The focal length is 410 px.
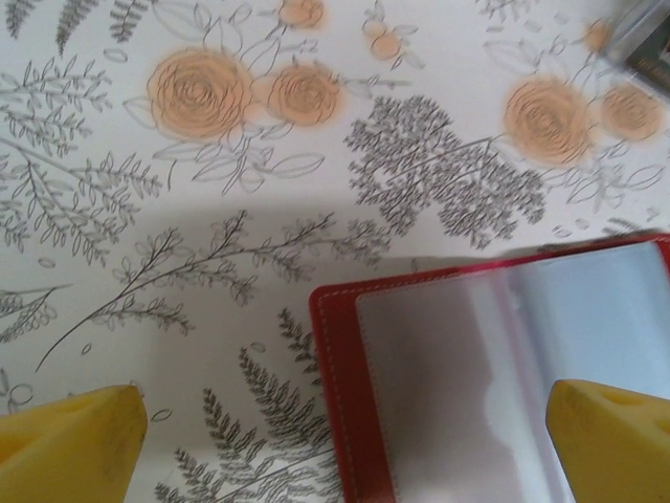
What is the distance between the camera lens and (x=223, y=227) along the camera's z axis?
15.2cm

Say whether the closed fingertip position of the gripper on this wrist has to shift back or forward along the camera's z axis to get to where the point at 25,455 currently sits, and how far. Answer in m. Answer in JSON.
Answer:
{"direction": "back", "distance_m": 0.038}

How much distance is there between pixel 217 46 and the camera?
0.17 meters

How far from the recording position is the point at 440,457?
139mm

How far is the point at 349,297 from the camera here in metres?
0.15

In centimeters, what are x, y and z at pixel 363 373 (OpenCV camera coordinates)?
(0.9, 4.2, 14.1)

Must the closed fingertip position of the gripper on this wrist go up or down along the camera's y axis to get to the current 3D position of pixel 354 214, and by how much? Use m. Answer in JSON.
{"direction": "up", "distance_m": 0.049}

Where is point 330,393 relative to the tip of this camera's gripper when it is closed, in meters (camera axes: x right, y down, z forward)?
(-0.005, 0.014, 0.046)

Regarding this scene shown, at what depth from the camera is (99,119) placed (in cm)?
15.4

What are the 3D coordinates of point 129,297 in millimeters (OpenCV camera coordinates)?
(-74, 16, 144)

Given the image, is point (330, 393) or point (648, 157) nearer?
point (330, 393)

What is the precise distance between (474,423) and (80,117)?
18.4 cm

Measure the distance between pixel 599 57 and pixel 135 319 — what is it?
227 mm

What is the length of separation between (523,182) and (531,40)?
2.74 inches

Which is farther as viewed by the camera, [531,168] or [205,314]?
[531,168]

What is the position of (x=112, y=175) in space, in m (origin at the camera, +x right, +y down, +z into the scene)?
(-0.084, -0.029, 0.151)

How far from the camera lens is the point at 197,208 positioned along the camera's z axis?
152 millimetres

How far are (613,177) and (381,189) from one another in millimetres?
104

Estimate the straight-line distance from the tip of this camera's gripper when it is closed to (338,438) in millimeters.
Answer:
52

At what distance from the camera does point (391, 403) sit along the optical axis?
14.0 centimetres

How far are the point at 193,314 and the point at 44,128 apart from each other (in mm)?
90

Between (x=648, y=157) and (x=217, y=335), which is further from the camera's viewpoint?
(x=648, y=157)

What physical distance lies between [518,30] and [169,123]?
0.16m

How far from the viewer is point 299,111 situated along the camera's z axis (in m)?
0.16

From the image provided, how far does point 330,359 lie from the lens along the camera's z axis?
141mm
